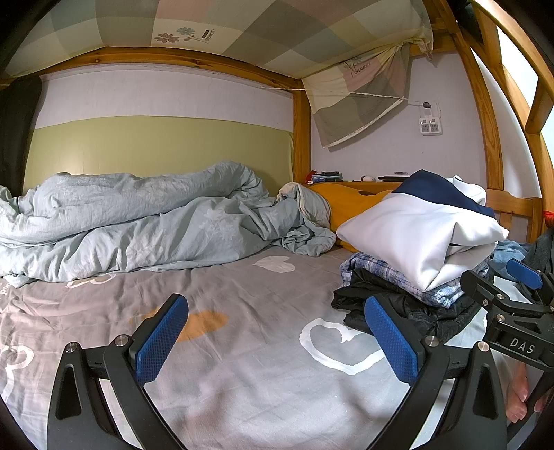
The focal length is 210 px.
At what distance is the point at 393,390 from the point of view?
0.142 meters

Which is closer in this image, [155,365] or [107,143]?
[155,365]

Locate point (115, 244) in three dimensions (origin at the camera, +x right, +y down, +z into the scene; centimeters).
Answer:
(-38.2, 2.6, 40.1)

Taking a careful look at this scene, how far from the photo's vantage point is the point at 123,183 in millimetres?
488

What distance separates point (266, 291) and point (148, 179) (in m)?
0.491

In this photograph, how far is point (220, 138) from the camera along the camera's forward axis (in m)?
0.935

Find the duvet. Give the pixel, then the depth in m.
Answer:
[138,222], 0.474 m

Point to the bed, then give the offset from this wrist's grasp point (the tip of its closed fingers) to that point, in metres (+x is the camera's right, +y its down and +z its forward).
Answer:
(242, 346), offset (-0.042, 0.105, 0.105)

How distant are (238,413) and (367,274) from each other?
0.805 feet

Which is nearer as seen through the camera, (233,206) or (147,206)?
(147,206)

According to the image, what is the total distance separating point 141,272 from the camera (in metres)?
0.428

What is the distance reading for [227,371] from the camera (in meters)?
0.189

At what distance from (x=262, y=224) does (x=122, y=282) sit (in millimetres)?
470

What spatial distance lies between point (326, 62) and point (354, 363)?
1172mm

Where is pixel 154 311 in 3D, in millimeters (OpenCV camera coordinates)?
(-205, 130, 297)

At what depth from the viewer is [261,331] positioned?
0.269 meters

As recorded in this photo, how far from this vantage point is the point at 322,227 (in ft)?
2.543

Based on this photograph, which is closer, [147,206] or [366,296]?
[366,296]

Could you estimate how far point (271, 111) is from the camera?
107.9 cm
